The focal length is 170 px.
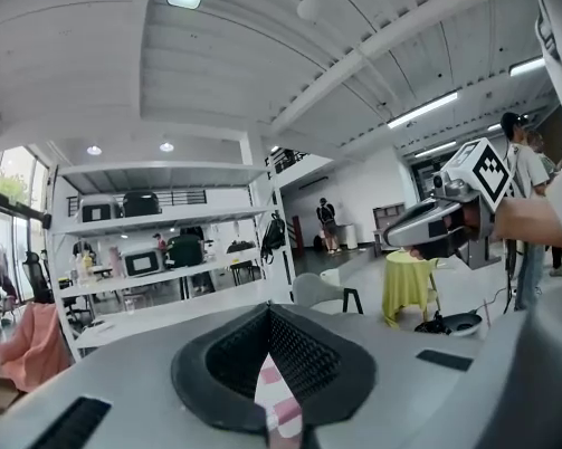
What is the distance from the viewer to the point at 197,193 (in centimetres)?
660.3

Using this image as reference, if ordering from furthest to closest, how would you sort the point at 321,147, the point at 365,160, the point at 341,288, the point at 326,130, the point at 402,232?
1. the point at 365,160
2. the point at 321,147
3. the point at 326,130
4. the point at 341,288
5. the point at 402,232

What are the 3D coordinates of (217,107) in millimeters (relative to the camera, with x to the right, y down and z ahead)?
(-815, -1548, 1855)

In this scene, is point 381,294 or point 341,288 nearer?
point 341,288

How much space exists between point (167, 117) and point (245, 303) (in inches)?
87.46

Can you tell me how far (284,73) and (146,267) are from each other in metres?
2.379

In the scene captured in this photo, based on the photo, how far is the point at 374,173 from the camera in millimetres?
4372

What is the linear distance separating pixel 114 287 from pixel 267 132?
8.772 ft

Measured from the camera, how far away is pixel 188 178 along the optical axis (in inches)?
58.57

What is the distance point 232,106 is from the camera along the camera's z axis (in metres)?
1.923

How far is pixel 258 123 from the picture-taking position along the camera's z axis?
2.375 m

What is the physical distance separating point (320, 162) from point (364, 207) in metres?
1.852

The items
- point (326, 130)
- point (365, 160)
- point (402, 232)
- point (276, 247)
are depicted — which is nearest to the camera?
point (402, 232)

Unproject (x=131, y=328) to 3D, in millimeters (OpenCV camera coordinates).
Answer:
(-1107, 807, 873)

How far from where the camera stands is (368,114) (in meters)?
2.598

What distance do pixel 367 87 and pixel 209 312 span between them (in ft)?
10.963

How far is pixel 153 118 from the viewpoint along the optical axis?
4.683 ft

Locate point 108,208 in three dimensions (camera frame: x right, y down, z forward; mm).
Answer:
(-1312, -119, 919)

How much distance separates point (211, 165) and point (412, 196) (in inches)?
220.94

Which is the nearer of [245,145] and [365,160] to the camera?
[245,145]

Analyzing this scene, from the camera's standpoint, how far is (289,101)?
2059mm

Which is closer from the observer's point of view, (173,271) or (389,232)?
(389,232)

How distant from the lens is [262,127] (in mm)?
2397
